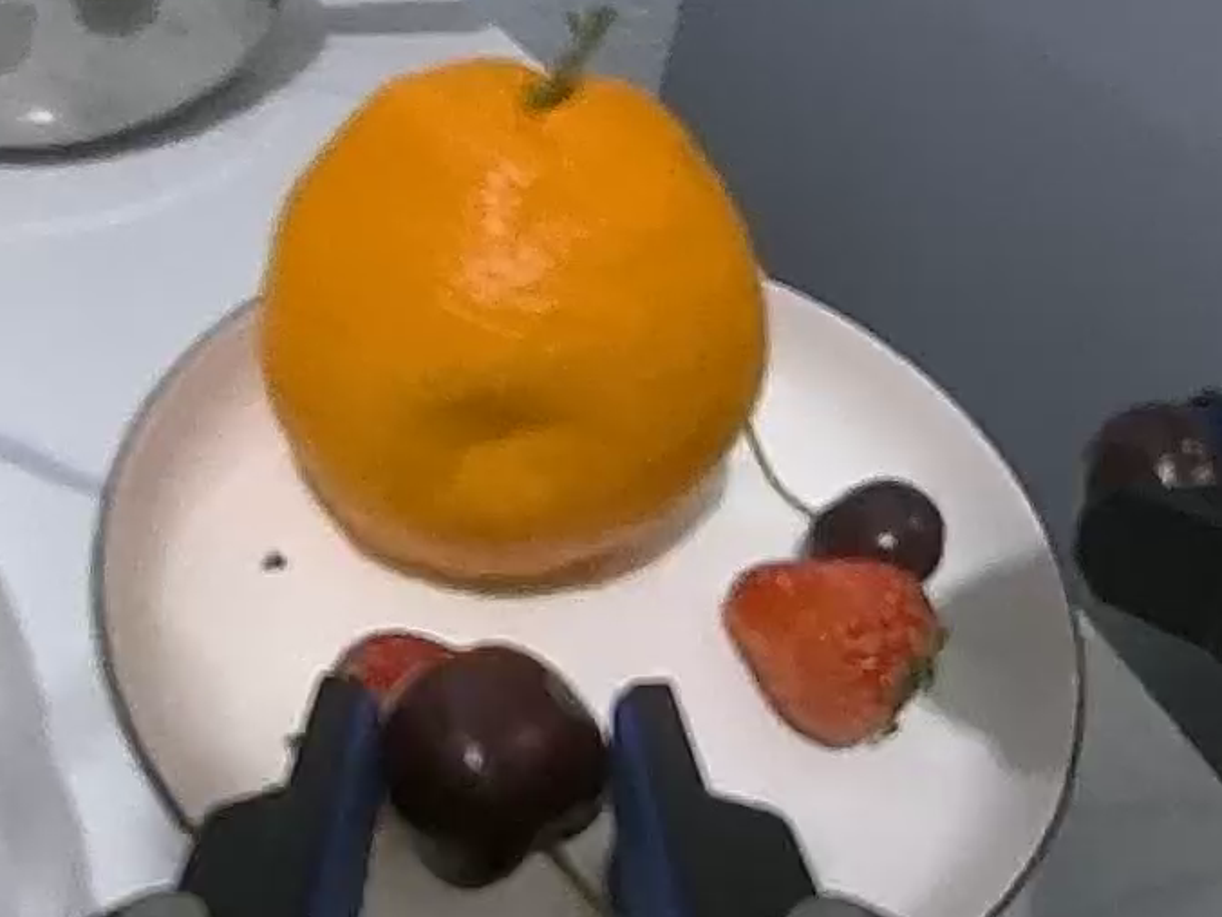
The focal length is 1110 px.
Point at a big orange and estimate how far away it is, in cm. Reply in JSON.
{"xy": [514, 331], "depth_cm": 16.8}
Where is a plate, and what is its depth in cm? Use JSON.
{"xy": [206, 521], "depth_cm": 21.3}
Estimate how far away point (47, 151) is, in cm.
32.8
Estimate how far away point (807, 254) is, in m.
0.529
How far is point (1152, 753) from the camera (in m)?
0.214
